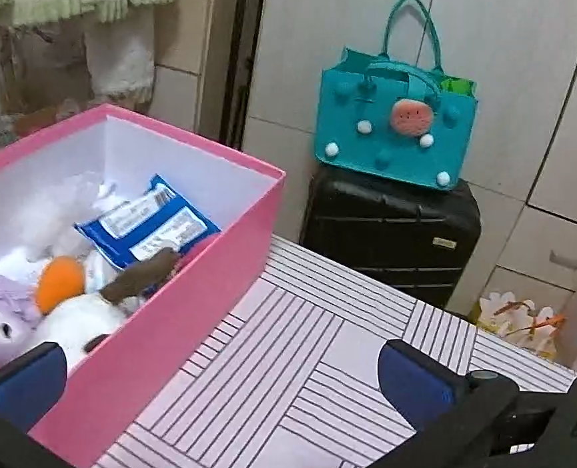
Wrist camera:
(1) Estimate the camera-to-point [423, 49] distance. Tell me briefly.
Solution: Roughly 954 millimetres.
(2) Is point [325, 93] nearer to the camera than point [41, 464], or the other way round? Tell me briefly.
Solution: I'd say point [41, 464].
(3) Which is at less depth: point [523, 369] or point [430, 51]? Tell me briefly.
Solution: Point [523, 369], by the look of it.
